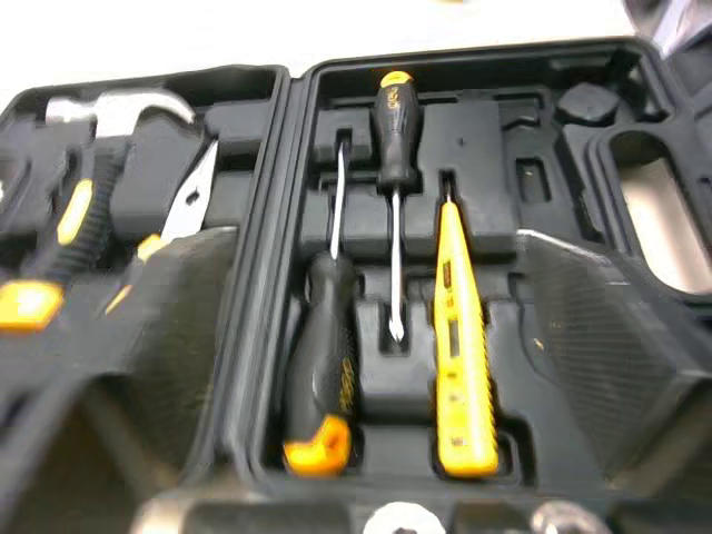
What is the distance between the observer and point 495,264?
193 mm

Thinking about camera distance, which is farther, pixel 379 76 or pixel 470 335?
pixel 379 76

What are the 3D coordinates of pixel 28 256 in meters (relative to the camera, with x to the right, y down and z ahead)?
(-0.170, -0.005, 0.227)

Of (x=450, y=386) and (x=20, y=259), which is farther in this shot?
(x=20, y=259)

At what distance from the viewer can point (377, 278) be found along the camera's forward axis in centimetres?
19.9

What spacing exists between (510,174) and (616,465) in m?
0.169

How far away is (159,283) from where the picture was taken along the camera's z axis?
0.219ft

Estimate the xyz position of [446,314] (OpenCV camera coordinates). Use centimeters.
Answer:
(3.5, 1.8, 16.8)

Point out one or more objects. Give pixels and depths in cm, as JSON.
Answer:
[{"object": "yellow tester", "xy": [462, 345], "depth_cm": 15.5}]

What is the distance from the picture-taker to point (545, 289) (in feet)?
0.299

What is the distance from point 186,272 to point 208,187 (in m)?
0.162

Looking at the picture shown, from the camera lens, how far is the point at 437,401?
15.8cm

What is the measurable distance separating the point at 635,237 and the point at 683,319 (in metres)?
0.125

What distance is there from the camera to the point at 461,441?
134 millimetres

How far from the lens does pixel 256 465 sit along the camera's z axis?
14.6 cm

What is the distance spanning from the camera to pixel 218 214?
0.212 metres

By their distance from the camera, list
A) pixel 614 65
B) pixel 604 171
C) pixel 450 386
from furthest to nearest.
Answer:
pixel 614 65
pixel 604 171
pixel 450 386

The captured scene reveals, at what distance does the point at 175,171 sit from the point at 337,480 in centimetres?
17.2
